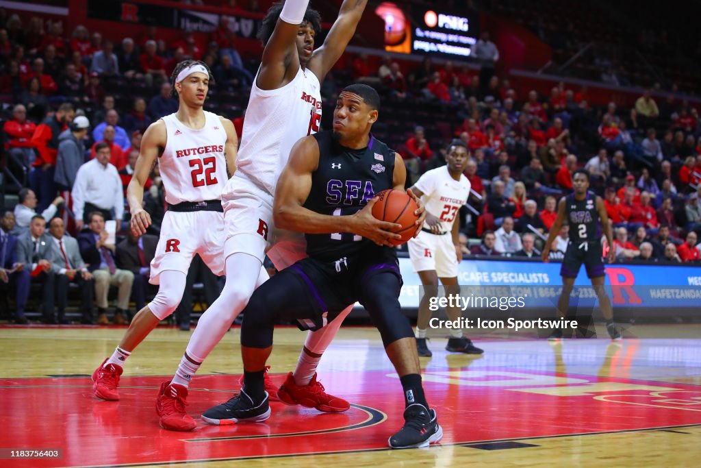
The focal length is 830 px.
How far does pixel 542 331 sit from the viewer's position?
13.0 meters

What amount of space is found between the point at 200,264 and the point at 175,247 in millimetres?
6404

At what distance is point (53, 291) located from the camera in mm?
11148

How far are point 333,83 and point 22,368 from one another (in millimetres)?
12832

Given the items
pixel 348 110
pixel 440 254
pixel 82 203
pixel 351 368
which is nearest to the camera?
pixel 348 110

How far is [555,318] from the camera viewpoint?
515 inches

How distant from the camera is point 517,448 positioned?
12.6ft

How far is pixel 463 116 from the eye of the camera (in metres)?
20.4

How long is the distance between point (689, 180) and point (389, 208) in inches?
738

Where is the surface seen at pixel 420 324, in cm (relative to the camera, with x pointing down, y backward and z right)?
(95, -877, 74)

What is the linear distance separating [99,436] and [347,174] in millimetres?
1818

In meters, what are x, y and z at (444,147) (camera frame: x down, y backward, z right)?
(-1.80, -17.34, 1.96)

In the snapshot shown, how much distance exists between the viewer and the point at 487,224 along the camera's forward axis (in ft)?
50.2

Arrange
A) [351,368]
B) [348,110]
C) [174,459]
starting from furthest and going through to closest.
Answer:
[351,368] → [348,110] → [174,459]

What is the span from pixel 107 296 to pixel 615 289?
8.36 meters

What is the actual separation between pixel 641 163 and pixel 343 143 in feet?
61.6

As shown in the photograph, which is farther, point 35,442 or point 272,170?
point 272,170

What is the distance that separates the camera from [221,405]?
14.5 ft

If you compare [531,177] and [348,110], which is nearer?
[348,110]

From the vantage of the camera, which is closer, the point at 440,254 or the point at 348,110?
the point at 348,110

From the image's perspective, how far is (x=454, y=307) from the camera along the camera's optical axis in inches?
378

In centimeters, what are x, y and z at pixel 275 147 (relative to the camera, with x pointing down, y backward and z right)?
(-49, -471, -42)

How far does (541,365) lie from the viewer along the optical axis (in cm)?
809
